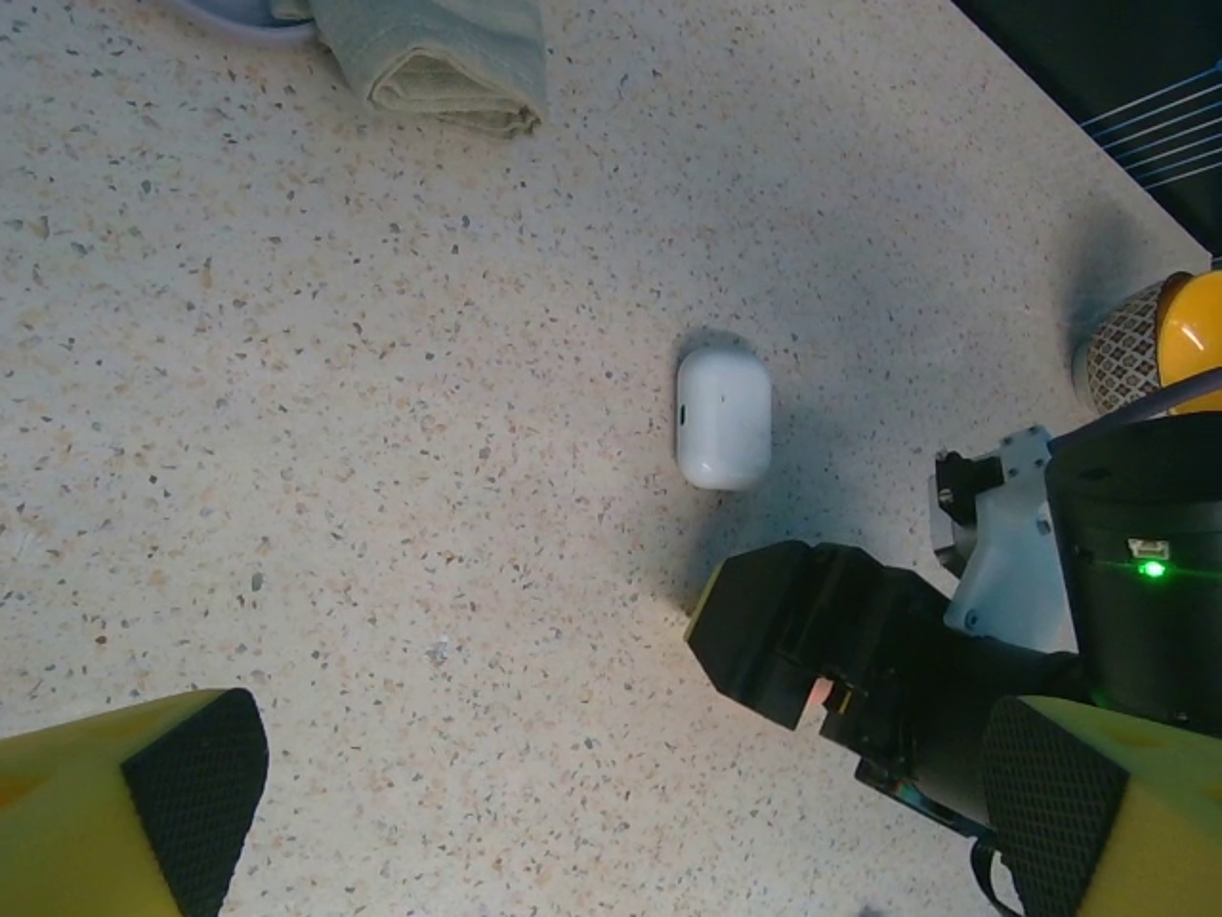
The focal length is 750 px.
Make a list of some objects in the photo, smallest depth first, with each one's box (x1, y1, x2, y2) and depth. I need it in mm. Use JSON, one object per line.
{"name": "folded beige cloth", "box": [271, 0, 546, 138], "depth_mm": 229}
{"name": "yellow patterned cup", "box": [1073, 271, 1222, 415], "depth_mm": 490}
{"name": "black wire rack", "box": [953, 0, 1222, 258], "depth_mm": 498}

